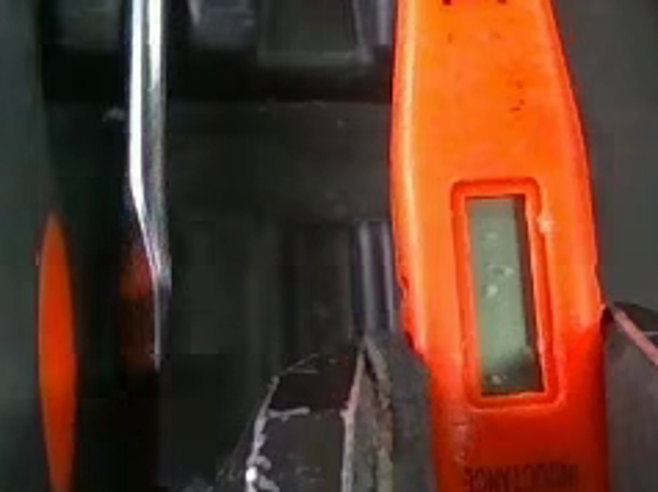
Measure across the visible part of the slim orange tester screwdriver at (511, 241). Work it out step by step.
Real size ~ 1.7 cm
Opposite edges: (399, 253), (592, 234)
Size in the image = sqrt((592 - 399)**2 + (253 - 234)**2) = 194 px
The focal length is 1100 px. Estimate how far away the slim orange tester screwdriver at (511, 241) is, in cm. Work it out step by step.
Distance = focal length * real size / size in the image = 1100 * 1.7 / 194 = 9.6 cm
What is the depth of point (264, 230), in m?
0.130
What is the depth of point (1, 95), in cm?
11.7
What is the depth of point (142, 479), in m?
0.119
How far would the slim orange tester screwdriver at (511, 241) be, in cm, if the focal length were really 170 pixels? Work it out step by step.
Distance = focal length * real size / size in the image = 170 * 1.7 / 194 = 1.5 cm
